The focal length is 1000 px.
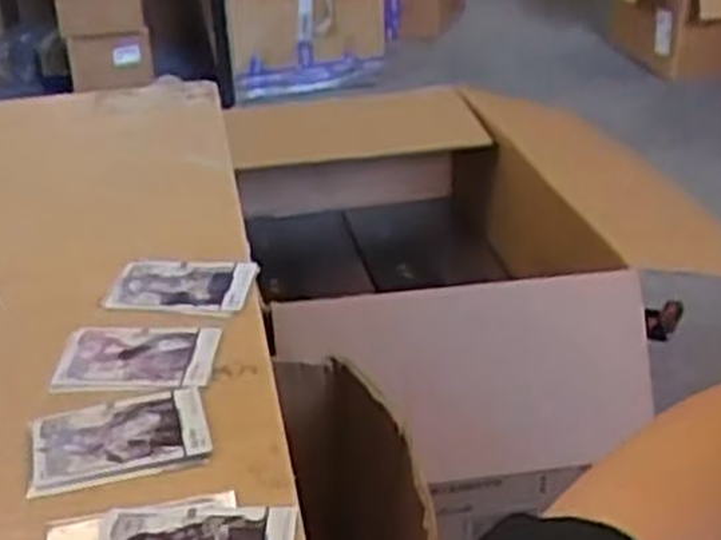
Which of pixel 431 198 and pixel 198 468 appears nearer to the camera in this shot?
pixel 198 468

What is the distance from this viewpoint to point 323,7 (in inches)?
112.55

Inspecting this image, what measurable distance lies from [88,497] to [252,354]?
14.9cm

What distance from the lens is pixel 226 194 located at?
38.23 inches

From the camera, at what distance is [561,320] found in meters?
1.075

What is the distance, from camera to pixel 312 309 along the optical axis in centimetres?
103.7

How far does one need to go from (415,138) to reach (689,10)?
1537 mm

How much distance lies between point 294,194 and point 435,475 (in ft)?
2.114

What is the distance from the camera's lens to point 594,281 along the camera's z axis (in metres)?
1.070

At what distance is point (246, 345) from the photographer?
2.163 feet

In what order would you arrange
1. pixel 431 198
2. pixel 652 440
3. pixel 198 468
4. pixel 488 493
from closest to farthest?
pixel 652 440 < pixel 198 468 < pixel 488 493 < pixel 431 198

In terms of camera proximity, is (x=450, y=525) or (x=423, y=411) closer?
(x=423, y=411)

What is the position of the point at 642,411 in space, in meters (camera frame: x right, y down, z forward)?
(0.311, 0.156, 1.115)

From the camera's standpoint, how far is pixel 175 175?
3.083 ft

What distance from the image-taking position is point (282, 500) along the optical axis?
53.5 cm

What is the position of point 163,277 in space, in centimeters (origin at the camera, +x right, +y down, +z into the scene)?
(-14.7, 0.5, 74.3)

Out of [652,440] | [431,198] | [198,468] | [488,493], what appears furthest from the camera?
[431,198]

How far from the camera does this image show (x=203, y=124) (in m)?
1.048

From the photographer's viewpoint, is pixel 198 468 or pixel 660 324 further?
pixel 660 324

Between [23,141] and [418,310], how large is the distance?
43.4cm

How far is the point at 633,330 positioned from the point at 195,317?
1.860ft

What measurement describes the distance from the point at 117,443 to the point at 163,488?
0.051m

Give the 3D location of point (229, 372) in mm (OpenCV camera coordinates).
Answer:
(-84, 66, 643)
